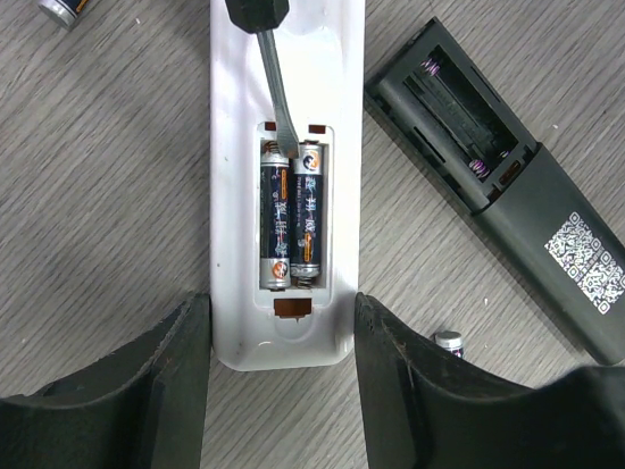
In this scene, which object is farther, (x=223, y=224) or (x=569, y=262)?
(x=569, y=262)

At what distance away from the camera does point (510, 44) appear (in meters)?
0.180

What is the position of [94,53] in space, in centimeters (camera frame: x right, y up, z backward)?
(-6.9, 5.7, -14.0)

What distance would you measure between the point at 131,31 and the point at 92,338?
10.1 centimetres

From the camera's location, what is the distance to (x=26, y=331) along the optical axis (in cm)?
13.7

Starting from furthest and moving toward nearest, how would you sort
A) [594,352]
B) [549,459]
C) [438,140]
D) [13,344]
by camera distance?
1. [594,352]
2. [438,140]
3. [13,344]
4. [549,459]

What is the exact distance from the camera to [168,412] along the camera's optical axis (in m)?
0.057

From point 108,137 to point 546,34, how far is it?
0.565 ft

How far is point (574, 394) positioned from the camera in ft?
0.113

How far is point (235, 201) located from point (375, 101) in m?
0.062

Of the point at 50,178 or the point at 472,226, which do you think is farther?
the point at 472,226

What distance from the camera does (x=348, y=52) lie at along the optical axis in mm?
143

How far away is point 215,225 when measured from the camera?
0.455ft

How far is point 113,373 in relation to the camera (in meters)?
0.079

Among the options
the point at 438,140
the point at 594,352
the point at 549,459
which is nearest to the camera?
the point at 549,459

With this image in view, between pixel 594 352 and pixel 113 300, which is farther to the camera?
pixel 594 352

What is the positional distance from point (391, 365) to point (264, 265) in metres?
0.061

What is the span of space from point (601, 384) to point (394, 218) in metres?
0.136

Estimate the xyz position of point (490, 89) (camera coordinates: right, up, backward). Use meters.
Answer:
(0.065, 0.053, -0.168)

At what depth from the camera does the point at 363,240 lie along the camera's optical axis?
167 mm

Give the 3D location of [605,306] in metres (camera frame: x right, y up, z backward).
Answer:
(0.117, -0.029, -0.180)

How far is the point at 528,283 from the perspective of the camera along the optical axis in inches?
7.06
